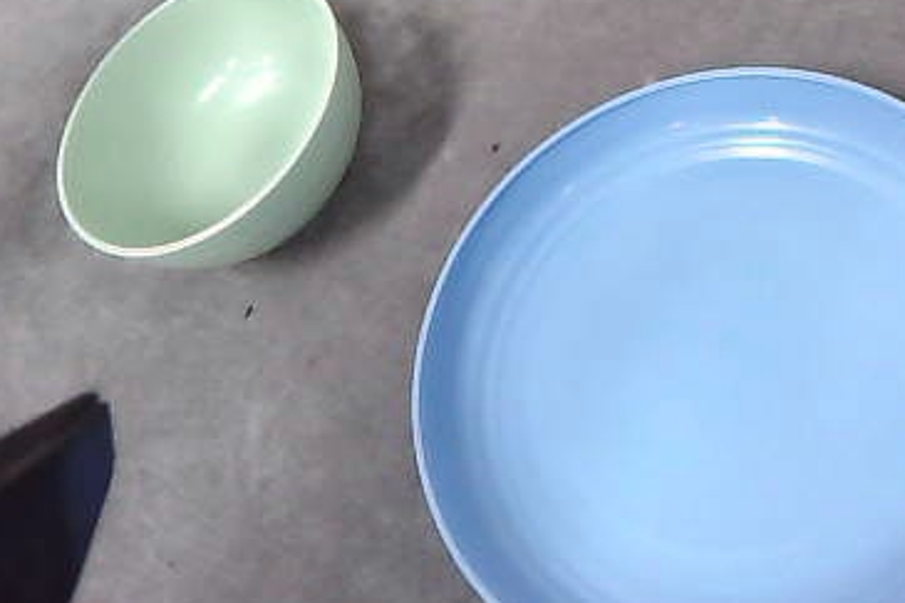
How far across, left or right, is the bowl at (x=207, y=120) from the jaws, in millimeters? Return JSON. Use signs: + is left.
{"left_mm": 142}

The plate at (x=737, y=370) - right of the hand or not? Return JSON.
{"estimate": true}

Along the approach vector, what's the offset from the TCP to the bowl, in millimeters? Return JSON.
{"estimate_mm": 373}

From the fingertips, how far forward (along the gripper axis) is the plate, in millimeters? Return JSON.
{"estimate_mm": 200}

